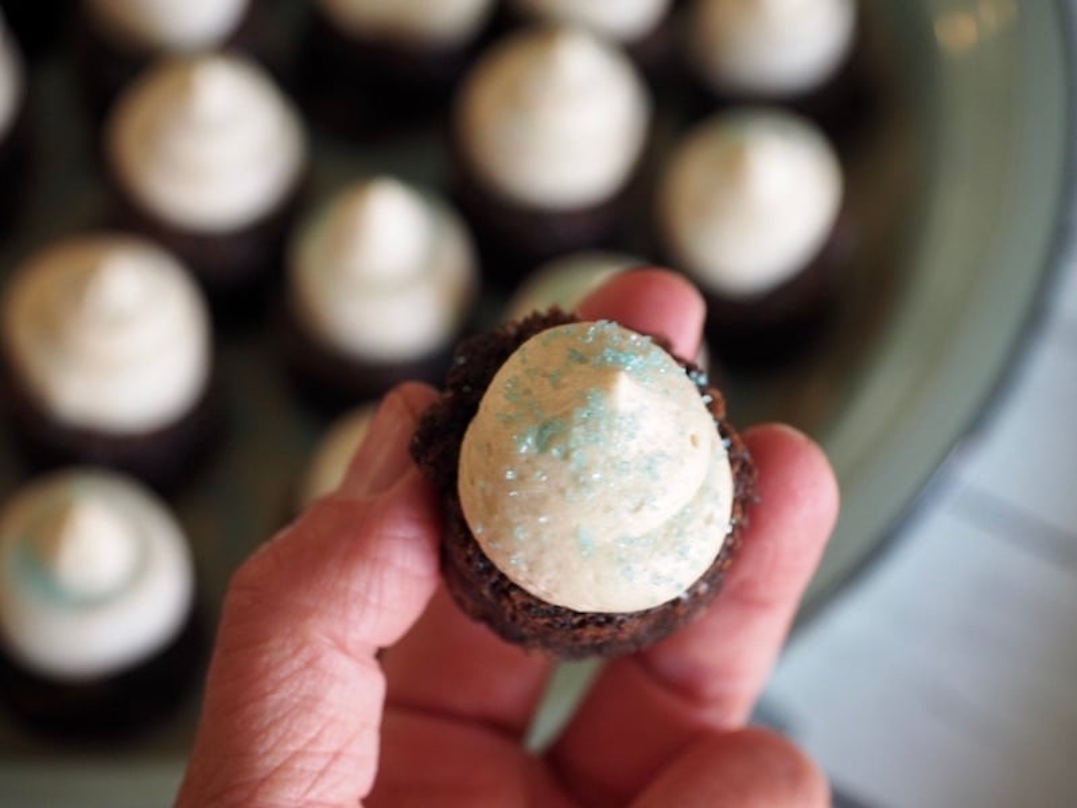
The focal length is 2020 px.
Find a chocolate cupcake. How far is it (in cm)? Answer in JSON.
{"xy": [582, 485], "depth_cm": 23.3}
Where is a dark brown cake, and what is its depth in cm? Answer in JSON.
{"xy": [501, 590], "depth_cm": 24.3}
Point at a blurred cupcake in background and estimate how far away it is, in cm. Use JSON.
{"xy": [548, 147], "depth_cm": 37.7}
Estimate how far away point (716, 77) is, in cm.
40.4
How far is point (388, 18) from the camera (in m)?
0.405
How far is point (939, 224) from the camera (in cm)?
36.7
